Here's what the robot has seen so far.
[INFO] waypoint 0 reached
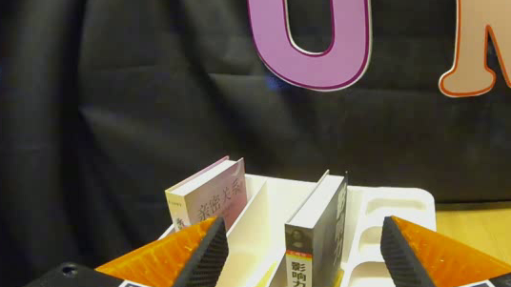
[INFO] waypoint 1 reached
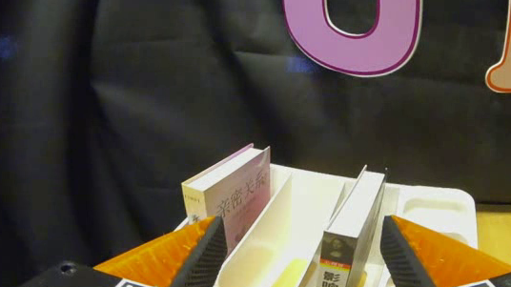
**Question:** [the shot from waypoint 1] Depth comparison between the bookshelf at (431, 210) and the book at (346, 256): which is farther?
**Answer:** The bookshelf

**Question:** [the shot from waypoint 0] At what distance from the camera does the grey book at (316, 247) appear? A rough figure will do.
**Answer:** 305 millimetres

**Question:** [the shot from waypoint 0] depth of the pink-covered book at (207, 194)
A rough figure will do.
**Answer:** 401 millimetres

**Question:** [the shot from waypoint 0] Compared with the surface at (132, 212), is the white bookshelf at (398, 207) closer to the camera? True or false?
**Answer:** True

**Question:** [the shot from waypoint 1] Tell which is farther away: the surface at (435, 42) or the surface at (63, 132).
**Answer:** The surface at (63, 132)

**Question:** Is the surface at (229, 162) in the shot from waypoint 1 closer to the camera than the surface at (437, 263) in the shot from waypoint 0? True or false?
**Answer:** False

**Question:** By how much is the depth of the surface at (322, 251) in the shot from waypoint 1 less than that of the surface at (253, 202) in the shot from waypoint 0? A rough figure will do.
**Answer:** 231 millimetres

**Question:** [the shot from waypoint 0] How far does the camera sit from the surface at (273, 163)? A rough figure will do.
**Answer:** 704 millimetres

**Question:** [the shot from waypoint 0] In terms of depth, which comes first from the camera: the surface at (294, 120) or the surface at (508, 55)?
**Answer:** The surface at (508, 55)

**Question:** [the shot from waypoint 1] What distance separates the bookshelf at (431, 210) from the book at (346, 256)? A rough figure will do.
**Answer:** 201 millimetres

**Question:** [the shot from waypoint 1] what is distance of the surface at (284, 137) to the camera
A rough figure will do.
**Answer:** 656 millimetres

